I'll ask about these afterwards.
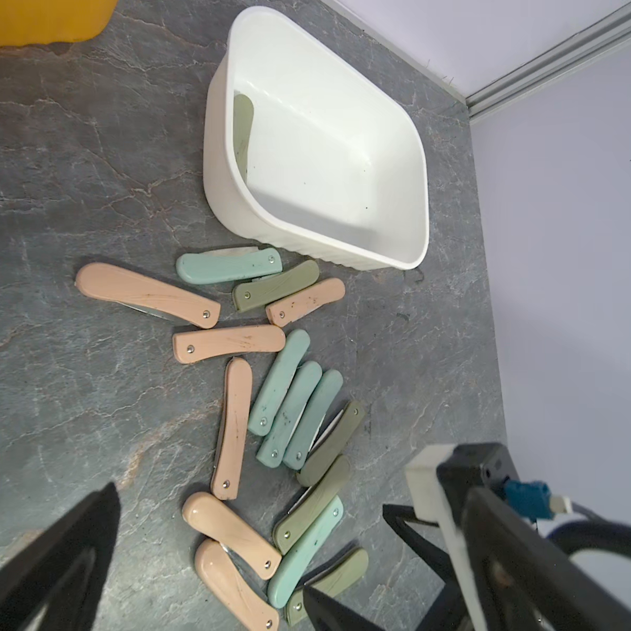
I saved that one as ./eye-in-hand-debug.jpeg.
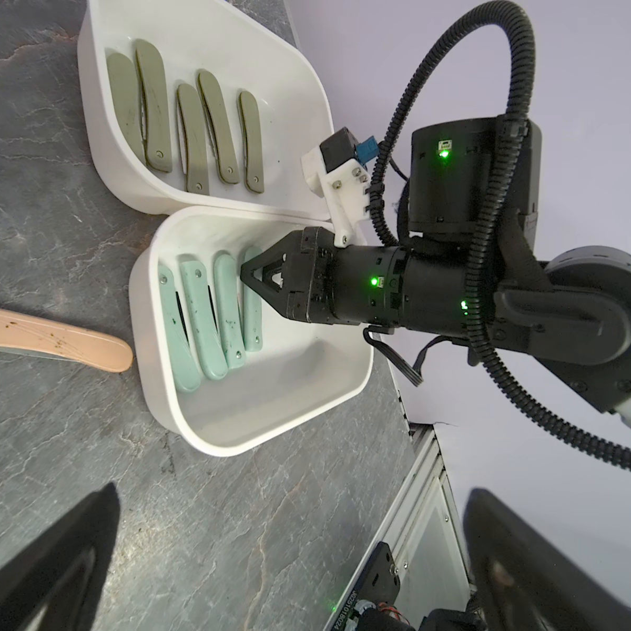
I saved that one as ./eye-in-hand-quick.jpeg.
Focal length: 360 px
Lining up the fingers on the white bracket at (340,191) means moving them 4 centimeters right and 5 centimeters up.
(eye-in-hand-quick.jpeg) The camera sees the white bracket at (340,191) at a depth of 24 centimeters.
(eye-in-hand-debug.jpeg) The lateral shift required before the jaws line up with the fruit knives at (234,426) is 3 centimeters left.
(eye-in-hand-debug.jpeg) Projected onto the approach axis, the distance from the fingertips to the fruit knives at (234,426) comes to 15 centimeters.
